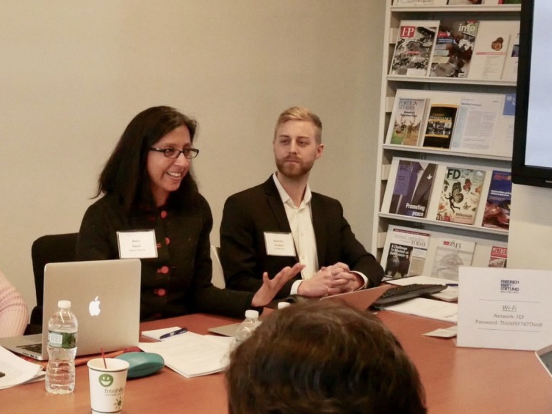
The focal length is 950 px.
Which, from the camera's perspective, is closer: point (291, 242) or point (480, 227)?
point (291, 242)

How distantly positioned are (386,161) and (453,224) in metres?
0.60

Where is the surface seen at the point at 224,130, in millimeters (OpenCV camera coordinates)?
(-292, -433, 5394)

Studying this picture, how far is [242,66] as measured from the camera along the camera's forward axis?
5.44 m

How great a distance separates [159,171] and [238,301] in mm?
525

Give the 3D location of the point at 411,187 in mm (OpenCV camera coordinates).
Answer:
(801, -113, 5622)

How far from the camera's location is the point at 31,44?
448 cm

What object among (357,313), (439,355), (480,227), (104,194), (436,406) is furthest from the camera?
(480,227)

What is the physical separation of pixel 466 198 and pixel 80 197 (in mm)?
2191

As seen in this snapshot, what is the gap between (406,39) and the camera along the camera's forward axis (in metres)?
5.57

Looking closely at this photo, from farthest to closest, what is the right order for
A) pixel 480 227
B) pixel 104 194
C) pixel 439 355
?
pixel 480 227 > pixel 104 194 > pixel 439 355

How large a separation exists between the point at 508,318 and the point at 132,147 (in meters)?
1.37

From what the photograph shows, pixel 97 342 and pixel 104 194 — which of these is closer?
pixel 97 342

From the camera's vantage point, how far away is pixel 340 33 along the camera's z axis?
19.6 ft

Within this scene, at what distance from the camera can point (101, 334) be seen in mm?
2566

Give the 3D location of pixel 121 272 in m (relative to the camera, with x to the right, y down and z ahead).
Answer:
(-0.41, 0.17, 2.52)

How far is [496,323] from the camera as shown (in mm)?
2895

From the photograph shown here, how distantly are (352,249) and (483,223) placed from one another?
1698 mm

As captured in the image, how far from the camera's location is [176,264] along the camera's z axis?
3353 mm

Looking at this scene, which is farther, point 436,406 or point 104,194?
point 104,194

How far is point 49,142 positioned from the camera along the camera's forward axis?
4601 millimetres

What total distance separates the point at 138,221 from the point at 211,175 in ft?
6.77

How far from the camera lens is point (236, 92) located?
5429 millimetres
